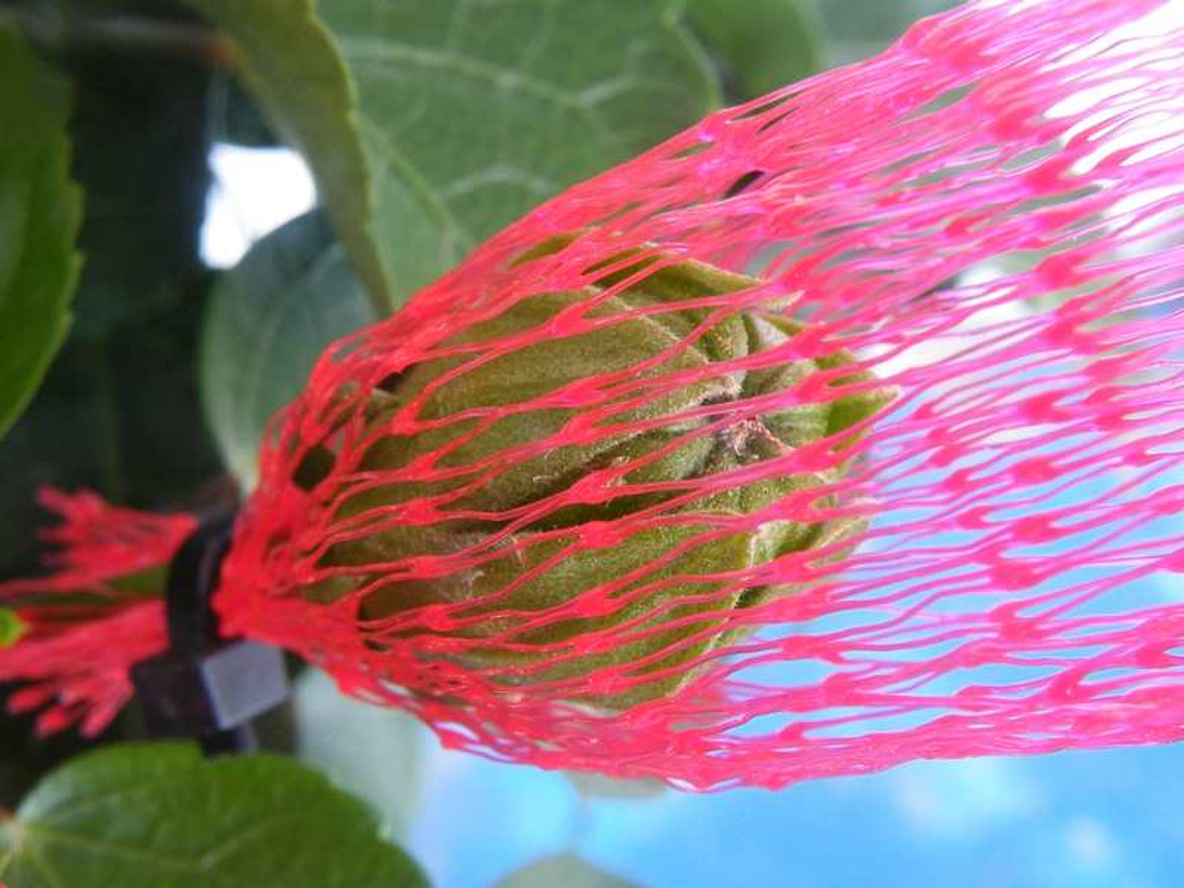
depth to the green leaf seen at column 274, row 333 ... 11 cm
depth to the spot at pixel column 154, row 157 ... 12 cm
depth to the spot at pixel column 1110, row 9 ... 7 cm
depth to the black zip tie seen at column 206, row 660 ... 8 cm
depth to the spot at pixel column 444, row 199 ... 10 cm
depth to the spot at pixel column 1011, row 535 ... 7 cm
